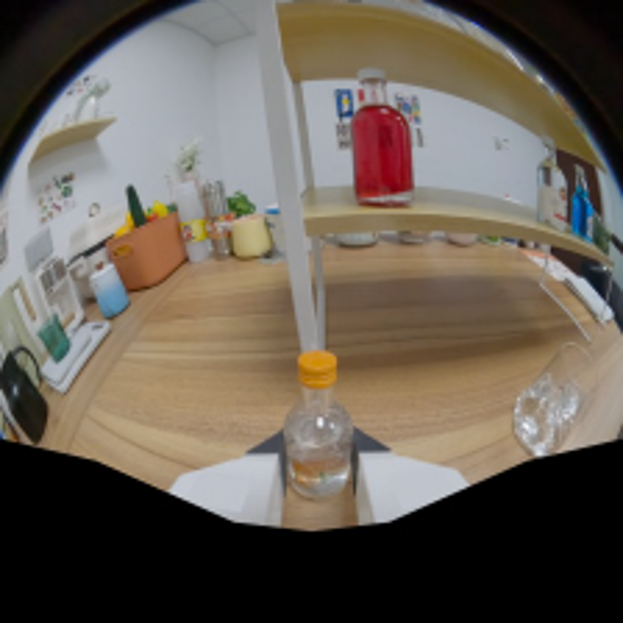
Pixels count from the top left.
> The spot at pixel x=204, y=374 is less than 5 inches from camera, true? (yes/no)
No
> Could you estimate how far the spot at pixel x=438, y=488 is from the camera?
Looks like 55 millimeters.
